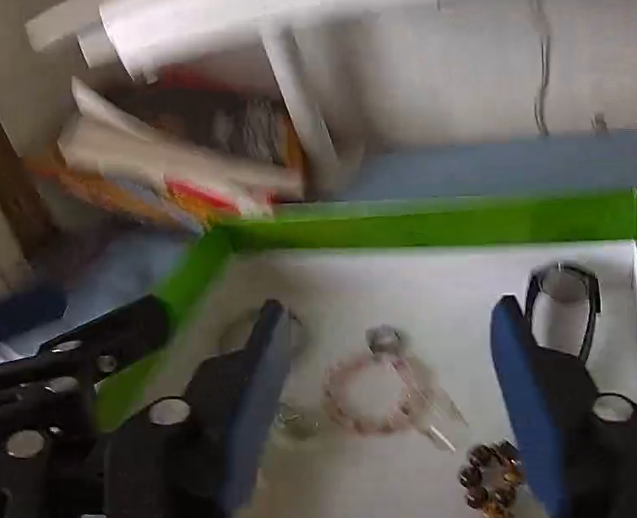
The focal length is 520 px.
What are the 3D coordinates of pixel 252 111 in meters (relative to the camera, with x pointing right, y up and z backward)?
(-0.070, 0.149, -0.516)

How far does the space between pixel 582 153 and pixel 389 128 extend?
19.9cm

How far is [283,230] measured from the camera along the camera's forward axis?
13.25 inches

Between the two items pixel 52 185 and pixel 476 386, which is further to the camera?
pixel 52 185

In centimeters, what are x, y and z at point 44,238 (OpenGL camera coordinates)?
(-31.1, 1.2, -53.1)

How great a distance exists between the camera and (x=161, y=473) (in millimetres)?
70

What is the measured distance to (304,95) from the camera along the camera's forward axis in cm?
45.0

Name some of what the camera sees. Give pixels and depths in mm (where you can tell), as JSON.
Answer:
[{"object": "brown bead bracelet", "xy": [498, 513]}, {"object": "green box", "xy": [433, 217], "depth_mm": 287}]

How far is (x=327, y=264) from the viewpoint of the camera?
1.117 feet

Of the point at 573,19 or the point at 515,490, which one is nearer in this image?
the point at 515,490

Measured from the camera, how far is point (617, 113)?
1.357 feet

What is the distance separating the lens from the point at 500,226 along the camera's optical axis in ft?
0.90

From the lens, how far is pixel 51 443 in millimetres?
77

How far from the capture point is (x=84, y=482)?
0.07m

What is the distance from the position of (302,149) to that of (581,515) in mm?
451

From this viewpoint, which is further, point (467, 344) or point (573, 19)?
point (573, 19)

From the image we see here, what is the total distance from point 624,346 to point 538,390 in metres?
0.19

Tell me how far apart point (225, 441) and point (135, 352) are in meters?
0.10
